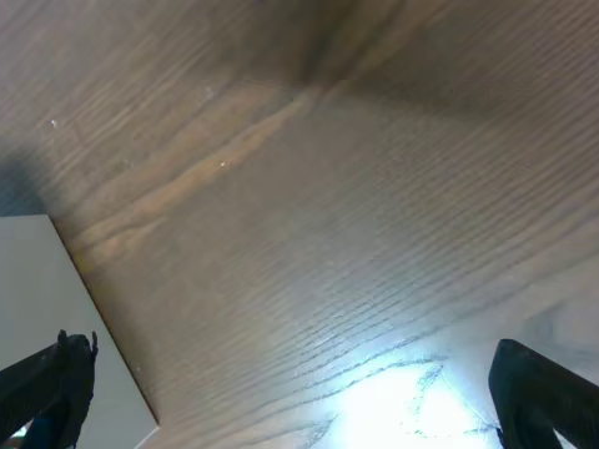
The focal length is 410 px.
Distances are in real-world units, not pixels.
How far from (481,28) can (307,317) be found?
0.685ft

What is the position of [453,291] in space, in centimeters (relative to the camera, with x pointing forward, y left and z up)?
(25.3, -9.5, -4.1)

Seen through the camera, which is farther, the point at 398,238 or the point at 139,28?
the point at 139,28

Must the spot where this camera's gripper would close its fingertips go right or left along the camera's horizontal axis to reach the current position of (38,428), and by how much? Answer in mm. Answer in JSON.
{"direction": "left", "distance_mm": 51}

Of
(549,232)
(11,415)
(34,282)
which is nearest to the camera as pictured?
(11,415)

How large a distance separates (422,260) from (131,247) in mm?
211

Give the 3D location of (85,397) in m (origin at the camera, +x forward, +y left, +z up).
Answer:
(0.091, 0.049, -0.040)

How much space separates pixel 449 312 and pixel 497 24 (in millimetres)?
174

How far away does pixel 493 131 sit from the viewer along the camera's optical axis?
24.1 centimetres

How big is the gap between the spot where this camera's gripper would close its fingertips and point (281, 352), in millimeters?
196

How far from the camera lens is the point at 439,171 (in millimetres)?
250

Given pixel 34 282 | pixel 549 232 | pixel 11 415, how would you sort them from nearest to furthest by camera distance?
pixel 11 415 → pixel 549 232 → pixel 34 282

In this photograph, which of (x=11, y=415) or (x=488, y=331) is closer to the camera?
(x=11, y=415)

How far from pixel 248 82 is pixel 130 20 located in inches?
4.16

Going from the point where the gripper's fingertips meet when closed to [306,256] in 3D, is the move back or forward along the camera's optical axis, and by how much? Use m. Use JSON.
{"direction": "forward", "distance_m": 0.178}

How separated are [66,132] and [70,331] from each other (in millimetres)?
152

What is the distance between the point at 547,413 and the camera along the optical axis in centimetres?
7.7

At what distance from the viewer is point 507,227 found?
0.797 feet

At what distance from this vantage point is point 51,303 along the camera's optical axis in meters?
0.280

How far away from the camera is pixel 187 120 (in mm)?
286

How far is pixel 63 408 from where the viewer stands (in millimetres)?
83

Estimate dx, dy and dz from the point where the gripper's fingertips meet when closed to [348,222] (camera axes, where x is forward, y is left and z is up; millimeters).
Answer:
(170, -34, 36)

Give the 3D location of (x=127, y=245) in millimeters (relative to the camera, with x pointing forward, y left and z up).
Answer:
(305, 131, -16)

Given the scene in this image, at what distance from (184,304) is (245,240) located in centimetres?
7.0

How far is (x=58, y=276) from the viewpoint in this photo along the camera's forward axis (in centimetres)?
29.8

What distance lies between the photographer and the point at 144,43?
0.290 meters

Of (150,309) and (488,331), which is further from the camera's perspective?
(150,309)
